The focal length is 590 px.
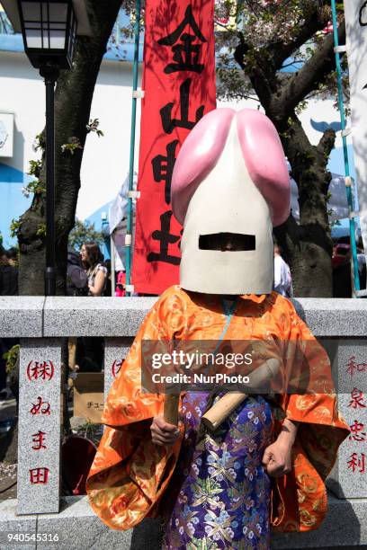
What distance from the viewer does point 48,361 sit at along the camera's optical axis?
2.85 metres

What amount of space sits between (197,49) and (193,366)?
3.03m

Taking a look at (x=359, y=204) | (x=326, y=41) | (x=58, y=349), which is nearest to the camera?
(x=58, y=349)

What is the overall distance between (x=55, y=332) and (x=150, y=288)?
146cm

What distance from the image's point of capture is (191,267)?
236cm

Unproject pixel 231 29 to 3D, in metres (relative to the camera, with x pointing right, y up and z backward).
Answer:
(0.73, 3.72, -8.85)

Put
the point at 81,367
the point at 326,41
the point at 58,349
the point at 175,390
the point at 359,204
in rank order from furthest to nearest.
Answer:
the point at 81,367 → the point at 326,41 → the point at 359,204 → the point at 58,349 → the point at 175,390

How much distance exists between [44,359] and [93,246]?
4843 millimetres

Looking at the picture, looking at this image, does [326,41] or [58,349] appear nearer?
[58,349]

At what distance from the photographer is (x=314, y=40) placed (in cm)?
839

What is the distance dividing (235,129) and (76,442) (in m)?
1.93

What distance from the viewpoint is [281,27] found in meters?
7.40

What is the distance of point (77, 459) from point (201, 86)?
283 centimetres

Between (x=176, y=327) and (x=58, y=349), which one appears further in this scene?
(x=58, y=349)

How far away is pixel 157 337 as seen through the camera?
2352 mm

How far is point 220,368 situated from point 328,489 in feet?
4.65

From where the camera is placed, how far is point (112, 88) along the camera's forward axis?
49.7 ft

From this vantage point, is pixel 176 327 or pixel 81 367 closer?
pixel 176 327

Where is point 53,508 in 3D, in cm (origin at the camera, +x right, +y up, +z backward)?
(-64, -115, -287)

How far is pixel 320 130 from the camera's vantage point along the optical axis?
15820 millimetres

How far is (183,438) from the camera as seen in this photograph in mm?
2316

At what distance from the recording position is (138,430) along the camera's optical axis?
7.77 feet

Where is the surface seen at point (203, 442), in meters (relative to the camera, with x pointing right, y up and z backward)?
(0.08, -0.65, -2.26)
